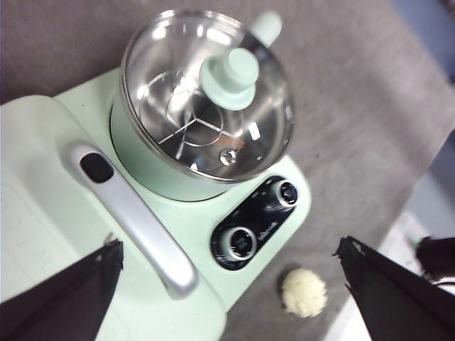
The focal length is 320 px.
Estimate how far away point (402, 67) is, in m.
0.69
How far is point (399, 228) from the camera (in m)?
0.54
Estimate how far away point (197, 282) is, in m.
0.25
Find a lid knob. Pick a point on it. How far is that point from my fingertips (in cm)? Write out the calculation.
Where the fingertips would meet: at (235, 248), depth: about 12.3 cm
Lid knob: at (228, 74), depth: about 23.8 cm
Forward = object depth - fingertip depth = 23.8 - 12.3 = 11.5 cm
Right of the fingertips: about -0.4 cm
Down from the fingertips: about -10.1 cm
Straight-line distance = sqrt(forward^2 + right^2 + down^2) = sqrt(11.5^2 + (-0.4)^2 + (-10.1)^2) = 15.3 cm
